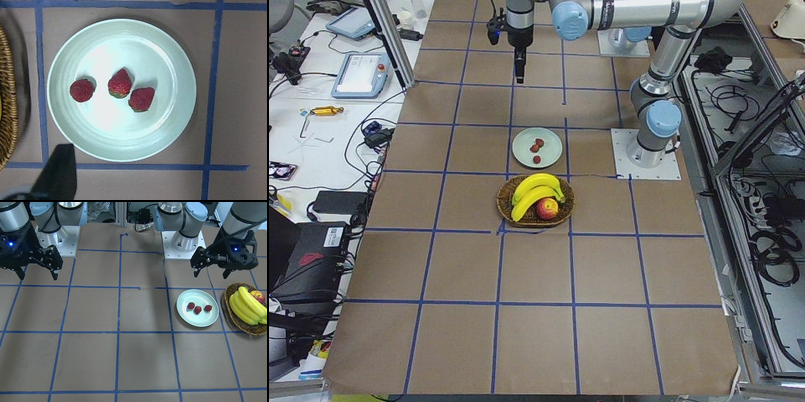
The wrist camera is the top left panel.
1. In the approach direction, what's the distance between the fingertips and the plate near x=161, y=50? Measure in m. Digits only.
0.294
